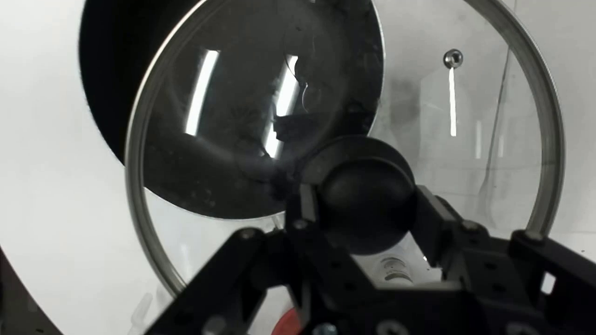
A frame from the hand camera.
Please report the distance between the lens and pixel (374, 170). (in cm) Number only.
Answer:
15.6
Distance from pixel (124, 231) to pixel (64, 139)? (in cm) Number only.
Answer:
13.5
Say whether pixel (64, 139) is located less than 20 cm from the camera that shot this.
Answer:
No.
Checking: how far is pixel (56, 192) from my camera right now? (in cm) Number only.
Answer:
44.0
How far off is pixel (304, 281) from pixel (374, 170)? (in cm) Number only.
Answer:
6.8
Pixel (26, 186) vs pixel (304, 281): is the first one farther from the camera?
Answer:
Yes.
Report the depth value at pixel (124, 231). (in cm) Number only.
Answer:
44.6
